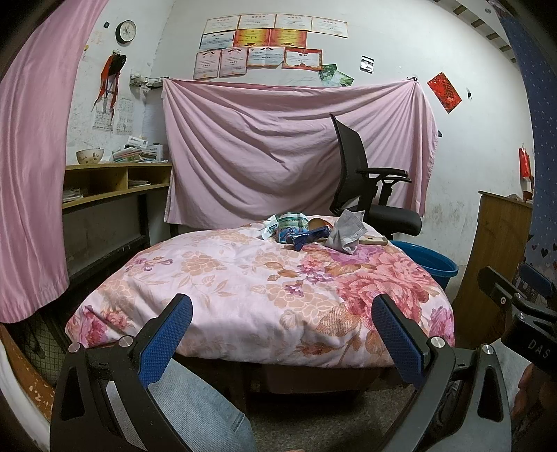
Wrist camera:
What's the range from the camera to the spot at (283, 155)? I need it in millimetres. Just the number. 1278
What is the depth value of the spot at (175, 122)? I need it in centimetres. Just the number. 116.6
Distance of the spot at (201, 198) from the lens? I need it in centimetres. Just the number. 129.5
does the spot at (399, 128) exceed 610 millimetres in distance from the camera Yes.
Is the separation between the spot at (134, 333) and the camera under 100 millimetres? No.
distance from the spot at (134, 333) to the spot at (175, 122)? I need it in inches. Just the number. 54.3
